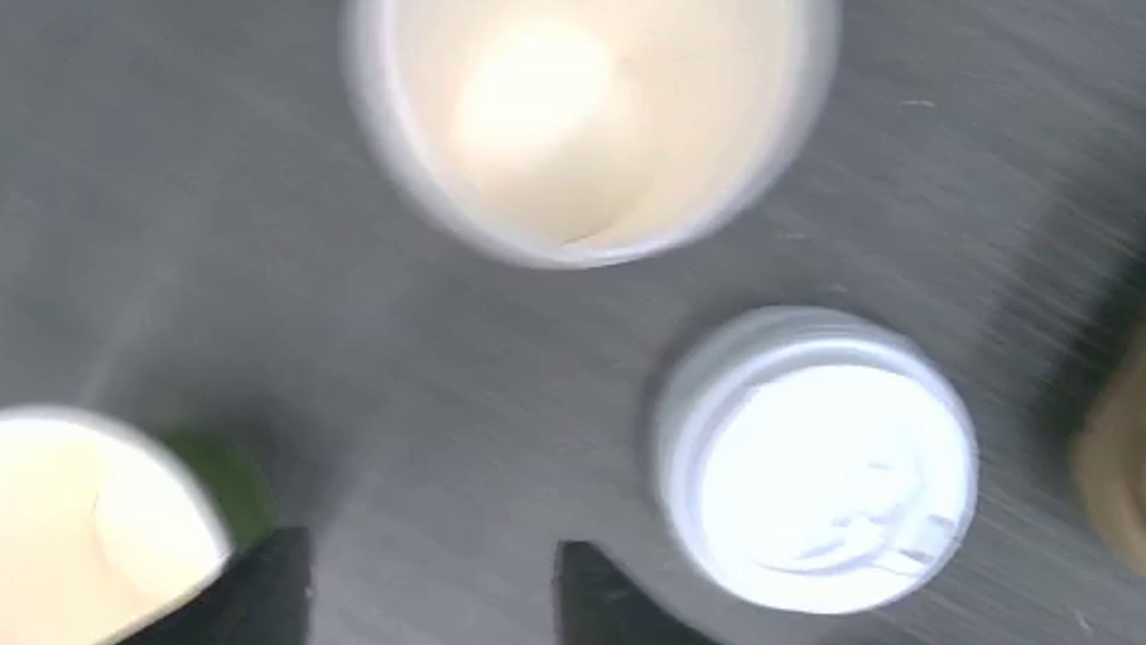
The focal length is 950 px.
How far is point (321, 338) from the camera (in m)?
0.316
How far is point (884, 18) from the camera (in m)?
0.300
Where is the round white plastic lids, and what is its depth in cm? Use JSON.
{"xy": [817, 489], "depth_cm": 27.9}
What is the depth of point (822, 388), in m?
0.268
